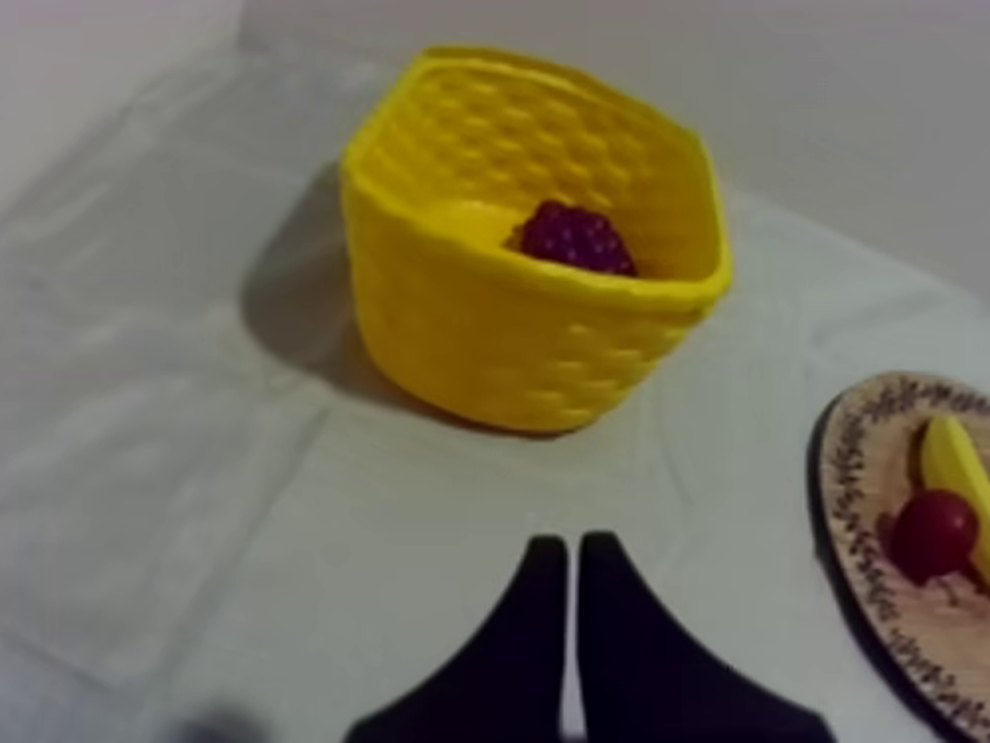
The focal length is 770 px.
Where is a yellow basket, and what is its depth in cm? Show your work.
Position in the image: (485, 325)
Edge pixels: (345, 158), (688, 329)
Size in pixels = sqrt((688 - 345)^2 + (329 - 158)^2) = 383 px
Real size: about 17.2 cm
Depth = focal length * real size / size in pixels = 770 * 17.2 / 383 = 34.6 cm
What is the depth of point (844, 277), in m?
0.644
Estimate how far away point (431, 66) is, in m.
0.433
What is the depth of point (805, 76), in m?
0.631
